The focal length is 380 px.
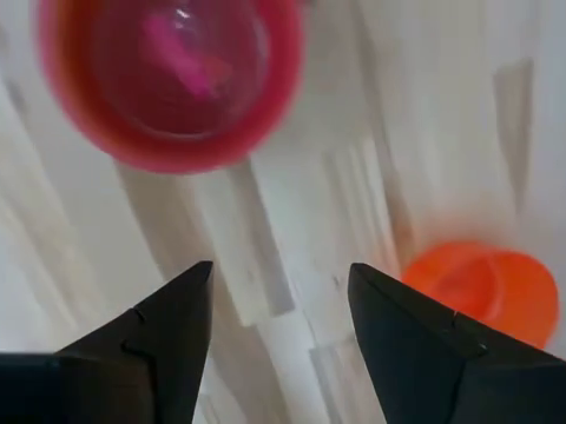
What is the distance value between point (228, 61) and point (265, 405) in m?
0.28

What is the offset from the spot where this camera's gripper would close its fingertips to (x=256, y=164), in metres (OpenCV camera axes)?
(-0.021, -0.053, 0.157)

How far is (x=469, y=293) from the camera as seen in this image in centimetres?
33.2

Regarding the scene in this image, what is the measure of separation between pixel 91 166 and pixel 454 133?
0.855 feet

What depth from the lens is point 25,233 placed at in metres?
0.25

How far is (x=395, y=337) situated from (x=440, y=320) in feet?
0.04

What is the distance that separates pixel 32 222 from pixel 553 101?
390 mm

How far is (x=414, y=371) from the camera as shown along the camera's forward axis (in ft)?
0.24

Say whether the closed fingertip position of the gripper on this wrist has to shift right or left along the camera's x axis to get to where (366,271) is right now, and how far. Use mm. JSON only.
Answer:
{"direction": "right", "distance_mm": 20}

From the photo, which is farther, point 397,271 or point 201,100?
point 397,271

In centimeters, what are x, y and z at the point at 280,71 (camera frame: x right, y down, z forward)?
(-0.2, -8.9, 24.3)

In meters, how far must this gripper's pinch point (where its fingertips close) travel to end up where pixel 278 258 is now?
0.18

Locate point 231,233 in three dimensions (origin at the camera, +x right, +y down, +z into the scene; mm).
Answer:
(-38, 16, 280)

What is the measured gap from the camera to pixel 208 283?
0.09 meters

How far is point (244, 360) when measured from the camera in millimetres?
316

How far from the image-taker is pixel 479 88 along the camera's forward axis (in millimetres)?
288

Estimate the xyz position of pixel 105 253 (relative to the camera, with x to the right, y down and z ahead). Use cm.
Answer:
(-12.7, 3.0, 26.3)

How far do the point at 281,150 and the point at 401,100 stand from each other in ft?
0.30

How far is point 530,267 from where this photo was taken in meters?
0.32

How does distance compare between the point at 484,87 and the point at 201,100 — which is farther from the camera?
the point at 484,87

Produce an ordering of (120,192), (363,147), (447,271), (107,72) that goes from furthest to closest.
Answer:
(447,271) > (363,147) > (120,192) > (107,72)

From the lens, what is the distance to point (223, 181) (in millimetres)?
266

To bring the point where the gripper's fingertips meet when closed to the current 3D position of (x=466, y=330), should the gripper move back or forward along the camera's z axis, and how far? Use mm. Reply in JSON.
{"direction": "back", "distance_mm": 41}

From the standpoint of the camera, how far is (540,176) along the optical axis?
1.060 ft

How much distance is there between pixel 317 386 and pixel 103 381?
329 mm

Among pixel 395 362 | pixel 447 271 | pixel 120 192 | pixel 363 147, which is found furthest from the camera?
pixel 447 271
